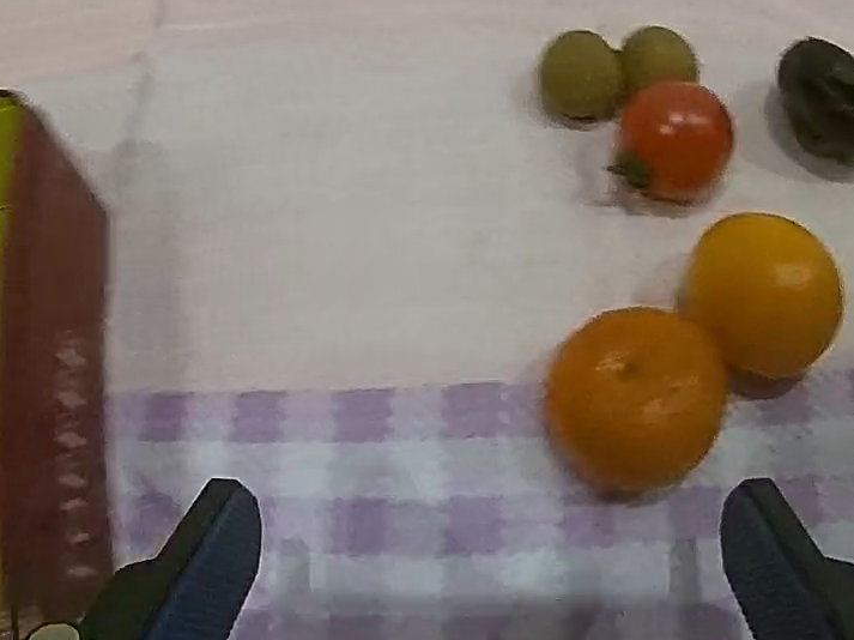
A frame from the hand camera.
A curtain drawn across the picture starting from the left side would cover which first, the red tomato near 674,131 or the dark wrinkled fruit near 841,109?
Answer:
the red tomato
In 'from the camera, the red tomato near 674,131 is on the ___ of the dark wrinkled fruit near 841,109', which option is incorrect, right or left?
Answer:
right
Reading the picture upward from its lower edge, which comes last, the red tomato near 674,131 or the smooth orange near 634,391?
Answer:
the red tomato
